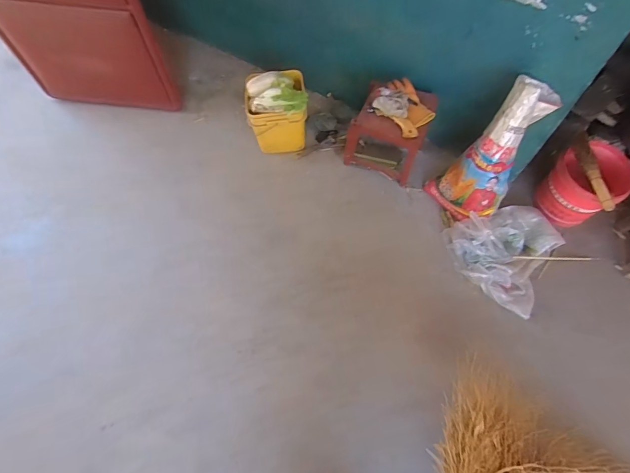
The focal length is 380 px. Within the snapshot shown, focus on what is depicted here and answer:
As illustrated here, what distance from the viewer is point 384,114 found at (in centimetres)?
149.7

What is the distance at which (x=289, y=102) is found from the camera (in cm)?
156.1

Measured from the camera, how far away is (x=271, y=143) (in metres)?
1.801

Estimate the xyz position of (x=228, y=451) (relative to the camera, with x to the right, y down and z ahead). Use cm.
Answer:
(-28.2, 70.6, 126.9)

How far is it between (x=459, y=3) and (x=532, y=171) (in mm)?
876

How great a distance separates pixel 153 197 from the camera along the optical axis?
162.9cm

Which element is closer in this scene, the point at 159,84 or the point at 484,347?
the point at 484,347

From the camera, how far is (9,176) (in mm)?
1719

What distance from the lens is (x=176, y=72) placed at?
2065 millimetres

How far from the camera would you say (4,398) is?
4.575 ft

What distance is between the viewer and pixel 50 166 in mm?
1747

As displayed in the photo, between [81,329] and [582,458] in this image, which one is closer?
[582,458]

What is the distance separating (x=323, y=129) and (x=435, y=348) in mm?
1094

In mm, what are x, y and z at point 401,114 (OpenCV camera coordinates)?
(330, -467, 1463)

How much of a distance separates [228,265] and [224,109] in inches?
34.98

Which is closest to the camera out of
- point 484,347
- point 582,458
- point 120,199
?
point 582,458

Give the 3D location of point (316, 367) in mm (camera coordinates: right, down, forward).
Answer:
(7, 479, 1405)

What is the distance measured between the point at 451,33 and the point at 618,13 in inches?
19.13

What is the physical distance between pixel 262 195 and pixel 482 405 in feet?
3.843

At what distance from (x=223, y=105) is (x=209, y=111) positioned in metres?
0.086

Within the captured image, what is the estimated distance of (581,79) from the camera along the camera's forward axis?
1.290 m

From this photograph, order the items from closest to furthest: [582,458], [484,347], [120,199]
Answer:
1. [582,458]
2. [484,347]
3. [120,199]
